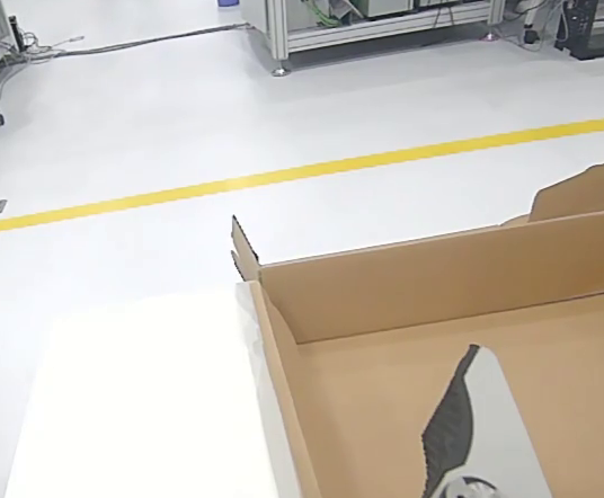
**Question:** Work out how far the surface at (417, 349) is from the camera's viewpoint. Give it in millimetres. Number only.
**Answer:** 421

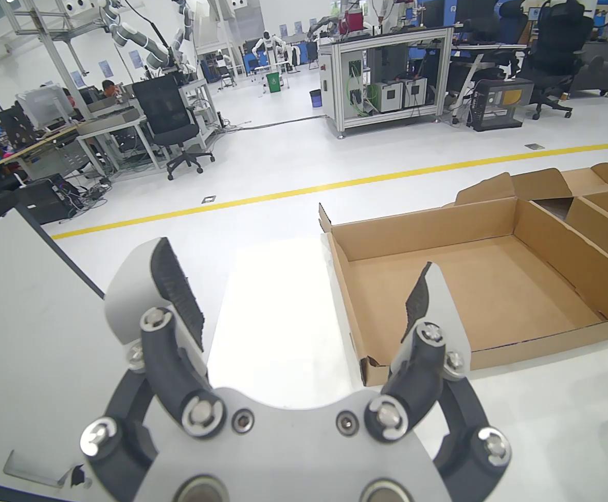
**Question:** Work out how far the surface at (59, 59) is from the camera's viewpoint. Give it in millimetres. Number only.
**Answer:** 2816

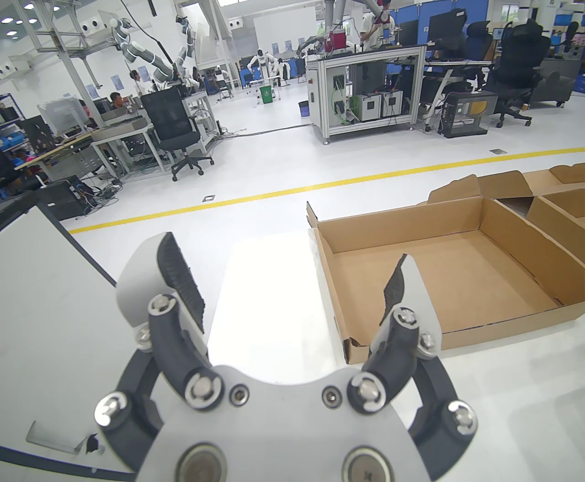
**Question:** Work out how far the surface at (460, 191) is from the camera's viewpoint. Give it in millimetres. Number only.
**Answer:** 440

